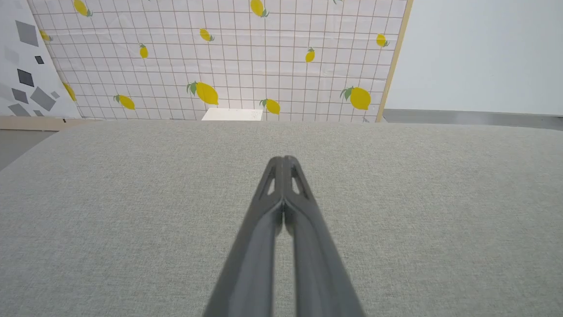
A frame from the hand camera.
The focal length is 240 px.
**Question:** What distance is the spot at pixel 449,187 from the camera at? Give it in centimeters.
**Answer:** 29.0 cm

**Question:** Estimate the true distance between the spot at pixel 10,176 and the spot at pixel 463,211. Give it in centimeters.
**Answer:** 55.7 cm

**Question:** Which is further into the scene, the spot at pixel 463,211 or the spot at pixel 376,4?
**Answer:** the spot at pixel 376,4

